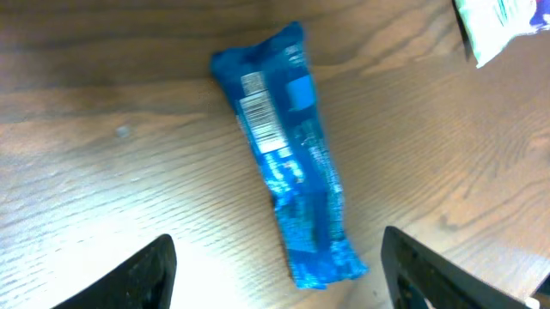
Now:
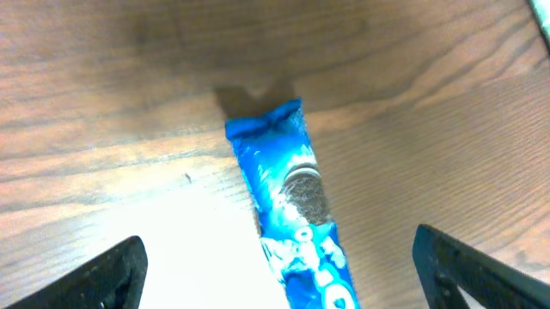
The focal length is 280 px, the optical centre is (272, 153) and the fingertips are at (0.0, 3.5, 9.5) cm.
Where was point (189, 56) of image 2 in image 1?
out of view
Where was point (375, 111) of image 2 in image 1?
[326, 75]
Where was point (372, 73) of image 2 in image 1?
[323, 36]
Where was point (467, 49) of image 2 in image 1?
[402, 25]
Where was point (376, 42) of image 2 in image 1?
[327, 5]
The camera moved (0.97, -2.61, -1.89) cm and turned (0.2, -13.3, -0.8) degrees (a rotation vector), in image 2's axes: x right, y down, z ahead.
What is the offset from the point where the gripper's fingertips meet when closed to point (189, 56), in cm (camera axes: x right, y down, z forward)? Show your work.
Same point in image 1: out of view, so can't triangulate
Depth ≈ 18.2 cm
Right of the camera = (x - centre x) × depth / focal length = (189 - 272) × 18.2 / 280 = -5.4 cm
Down from the camera = (y - centre y) × depth / focal length = (56 - 153) × 18.2 / 280 = -6.3 cm
Offset = (right, down, depth) - fingertips = (-5.4, -6.3, 18.2) - (0.0, 3.5, 9.5) = (-5.4, -9.8, 8.7) cm
Between the fingers? no
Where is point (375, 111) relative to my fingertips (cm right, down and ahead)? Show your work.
Same point in image 1: (326, 75)
Lens distortion: small
Without the rotation = (326, 75) rotated by (-0.2, 13.3, 0.8) degrees = (399, 71)
Parallax in y = 71 - 111 = -40 px
Pixels from centre = 71 - 153 = -82 px
Depth = (focal length × move down - pixels from centre × move ahead) / parallax = (280 × (-2.61) - (-82) × (-1.89)) / (-40) = (-730.8 - 154.98) / (-40) = -885.78 / (-40) = 22.1 cm
Right of the camera = (x - centre x) × depth / focal length = (375 - 272) × 22.1 / 280 = 8.1 cm
Down from the camera = (y - centre y) × depth / focal length = (111 - 153) × 22.1 / 280 = -3.3 cm
Offset = (right, down, depth) - fingertips = (8.1, -3.3, 22.1) - (0.0, 3.5, 9.5) = (8.1, -6.8, 12.6) cm
Between the fingers? no
